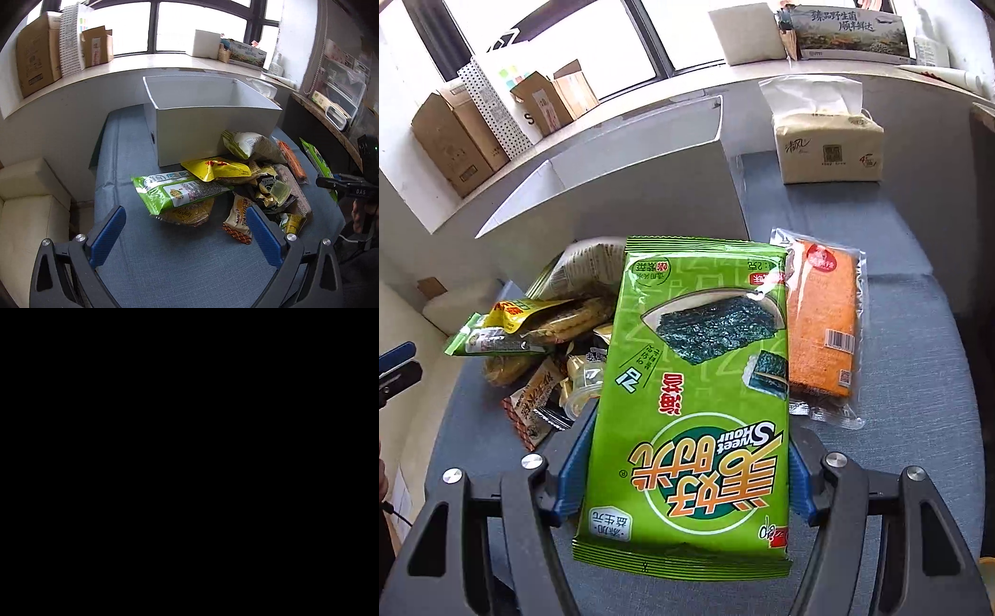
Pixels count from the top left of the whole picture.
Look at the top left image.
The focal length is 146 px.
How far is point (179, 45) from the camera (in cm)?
74.1
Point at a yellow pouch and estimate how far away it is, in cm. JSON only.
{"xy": [215, 169], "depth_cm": 19.2}
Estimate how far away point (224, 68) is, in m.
0.466
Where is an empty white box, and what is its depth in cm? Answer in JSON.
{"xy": [213, 118], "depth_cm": 23.0}
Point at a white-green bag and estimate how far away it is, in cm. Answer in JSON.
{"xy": [251, 144], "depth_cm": 22.4}
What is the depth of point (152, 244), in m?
0.179
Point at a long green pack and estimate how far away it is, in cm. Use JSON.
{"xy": [175, 191], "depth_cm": 18.0}
